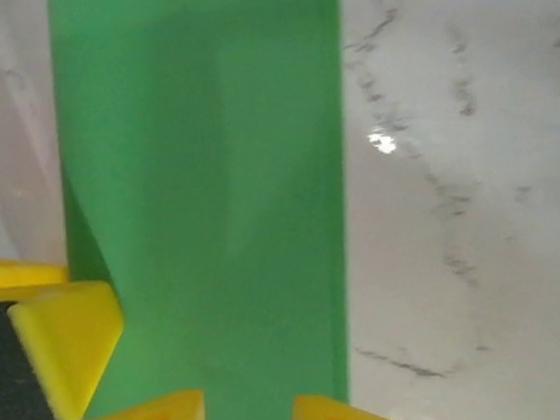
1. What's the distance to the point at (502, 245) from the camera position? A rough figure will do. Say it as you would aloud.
ten centimetres
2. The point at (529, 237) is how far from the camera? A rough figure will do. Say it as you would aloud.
nine centimetres
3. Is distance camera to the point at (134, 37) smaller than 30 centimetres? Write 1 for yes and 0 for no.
1
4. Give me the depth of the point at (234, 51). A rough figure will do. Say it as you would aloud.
thirteen centimetres
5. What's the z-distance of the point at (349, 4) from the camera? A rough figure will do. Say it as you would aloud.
eleven centimetres
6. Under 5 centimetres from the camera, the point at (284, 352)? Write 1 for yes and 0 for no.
0
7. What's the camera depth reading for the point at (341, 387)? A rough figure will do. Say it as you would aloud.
twelve centimetres
